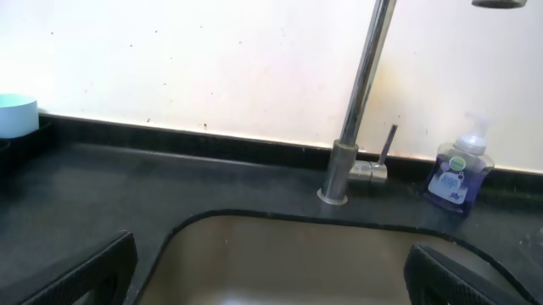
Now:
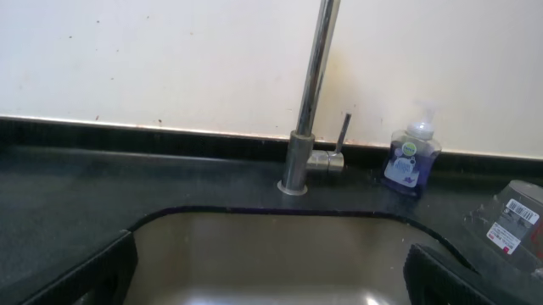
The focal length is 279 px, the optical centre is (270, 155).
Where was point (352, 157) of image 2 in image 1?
[394, 169]
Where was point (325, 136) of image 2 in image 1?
[366, 147]
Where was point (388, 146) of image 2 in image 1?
[433, 159]
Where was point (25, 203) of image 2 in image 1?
[86, 197]
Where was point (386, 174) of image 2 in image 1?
[430, 189]
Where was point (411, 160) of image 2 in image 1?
[459, 175]
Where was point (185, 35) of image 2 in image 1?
[234, 43]
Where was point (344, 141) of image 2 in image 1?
[387, 153]
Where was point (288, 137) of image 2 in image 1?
[329, 146]
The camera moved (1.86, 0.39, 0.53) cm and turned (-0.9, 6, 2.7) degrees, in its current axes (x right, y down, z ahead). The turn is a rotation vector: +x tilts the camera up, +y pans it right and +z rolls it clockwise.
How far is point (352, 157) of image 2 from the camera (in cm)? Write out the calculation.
Same point in image 1: (394, 169)
Lens distortion: small
Corrected for the turn = (394, 169) rotated by (0.9, -6, -2.7) degrees = (361, 159)
Disparity in x = 361 - 352 = 9 px, too small to triangulate
Estimated depth ≈ 52.7 cm
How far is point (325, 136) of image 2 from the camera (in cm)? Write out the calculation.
Same point in image 1: (366, 147)
Lens distortion: small
Corrected for the turn = (366, 147) rotated by (0.9, -6, -2.7) degrees = (334, 139)
Disparity in x = 334 - 325 = 9 px, too small to triangulate
Estimated depth ≈ 52.7 cm
